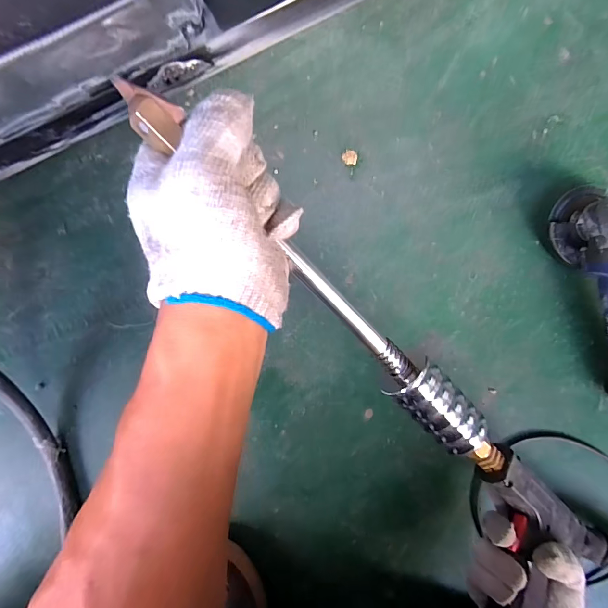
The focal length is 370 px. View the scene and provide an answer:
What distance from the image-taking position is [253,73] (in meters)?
0.527

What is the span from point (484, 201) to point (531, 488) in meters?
0.353

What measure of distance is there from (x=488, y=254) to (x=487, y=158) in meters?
0.132

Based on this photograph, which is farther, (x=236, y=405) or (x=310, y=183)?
(x=310, y=183)

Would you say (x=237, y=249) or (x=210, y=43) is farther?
(x=210, y=43)

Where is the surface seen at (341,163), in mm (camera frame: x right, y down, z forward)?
(53, -188, 507)

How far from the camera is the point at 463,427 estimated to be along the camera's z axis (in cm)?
29.8

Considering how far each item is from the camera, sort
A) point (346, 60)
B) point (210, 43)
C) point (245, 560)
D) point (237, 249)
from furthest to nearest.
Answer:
point (346, 60) > point (245, 560) > point (210, 43) > point (237, 249)

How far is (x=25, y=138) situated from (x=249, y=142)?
13.8cm

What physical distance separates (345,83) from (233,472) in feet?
1.657

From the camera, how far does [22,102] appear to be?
0.209m

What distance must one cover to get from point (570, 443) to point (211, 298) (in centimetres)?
50.6

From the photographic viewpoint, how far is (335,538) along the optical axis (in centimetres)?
45.7

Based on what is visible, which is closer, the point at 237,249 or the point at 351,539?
the point at 237,249

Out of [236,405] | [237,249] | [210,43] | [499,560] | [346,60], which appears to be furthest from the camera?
[346,60]

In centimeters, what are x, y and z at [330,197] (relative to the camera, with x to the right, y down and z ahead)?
(3.8, -14.1, 50.4)

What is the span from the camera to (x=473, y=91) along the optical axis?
50.1cm

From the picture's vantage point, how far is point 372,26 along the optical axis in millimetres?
519

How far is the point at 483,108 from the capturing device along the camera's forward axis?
19.58 inches

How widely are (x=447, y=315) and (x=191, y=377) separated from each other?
15.08 inches

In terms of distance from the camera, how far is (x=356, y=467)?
466 millimetres

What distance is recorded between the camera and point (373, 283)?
0.487 meters

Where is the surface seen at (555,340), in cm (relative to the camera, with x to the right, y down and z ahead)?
(33.5, 4.9, 46.3)
